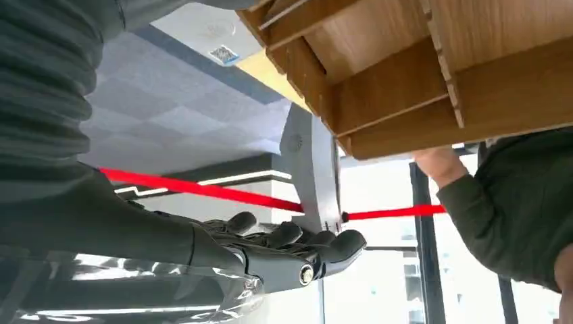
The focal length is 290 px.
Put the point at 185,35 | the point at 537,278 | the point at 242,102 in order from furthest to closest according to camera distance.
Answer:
the point at 242,102 > the point at 537,278 > the point at 185,35

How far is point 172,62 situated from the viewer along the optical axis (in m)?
1.58

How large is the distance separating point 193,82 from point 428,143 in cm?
174.9

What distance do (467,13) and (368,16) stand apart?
65mm

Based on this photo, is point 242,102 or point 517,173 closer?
point 517,173

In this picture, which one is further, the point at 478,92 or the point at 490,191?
the point at 490,191

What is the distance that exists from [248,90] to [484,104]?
1735 mm

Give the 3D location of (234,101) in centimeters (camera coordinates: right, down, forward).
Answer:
(-35.7, -42.9, 200.3)

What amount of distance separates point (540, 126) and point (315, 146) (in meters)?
1.12

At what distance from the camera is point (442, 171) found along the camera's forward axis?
0.70 m

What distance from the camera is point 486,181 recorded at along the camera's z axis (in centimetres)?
72.7

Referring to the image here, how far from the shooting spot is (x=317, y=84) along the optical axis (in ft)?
0.83

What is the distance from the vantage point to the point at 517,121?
20.5 cm

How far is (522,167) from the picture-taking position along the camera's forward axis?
2.172 feet

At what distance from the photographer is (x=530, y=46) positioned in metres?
0.21

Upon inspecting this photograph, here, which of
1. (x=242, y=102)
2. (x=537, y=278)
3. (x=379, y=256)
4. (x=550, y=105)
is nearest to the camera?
(x=550, y=105)

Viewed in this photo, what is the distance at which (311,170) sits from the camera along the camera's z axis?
127.4 cm

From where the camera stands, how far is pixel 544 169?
2.039 ft

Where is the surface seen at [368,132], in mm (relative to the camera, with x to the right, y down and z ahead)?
(76, -29, 272)

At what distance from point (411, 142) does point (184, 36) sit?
22.3 centimetres

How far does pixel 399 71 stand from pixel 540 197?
607 mm

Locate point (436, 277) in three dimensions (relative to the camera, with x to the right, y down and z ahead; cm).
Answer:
(128.1, 97.8, 249.1)
